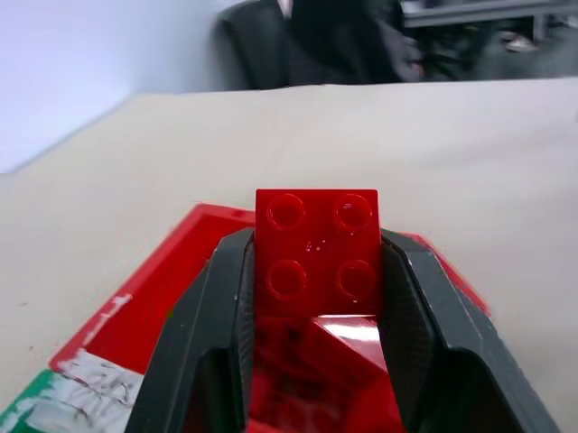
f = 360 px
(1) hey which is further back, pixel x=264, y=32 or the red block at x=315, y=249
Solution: Pixel x=264, y=32 sits farther back.
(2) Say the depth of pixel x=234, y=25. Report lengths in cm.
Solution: 88.0 centimetres.
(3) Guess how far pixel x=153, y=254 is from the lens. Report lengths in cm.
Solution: Roughly 23.0 centimetres from the viewpoint.
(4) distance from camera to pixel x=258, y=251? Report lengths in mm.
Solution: Approximately 88 millimetres.
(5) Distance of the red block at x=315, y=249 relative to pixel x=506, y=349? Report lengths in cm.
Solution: Around 4.3 centimetres.
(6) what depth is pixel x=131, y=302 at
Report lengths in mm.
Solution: About 200 millimetres.
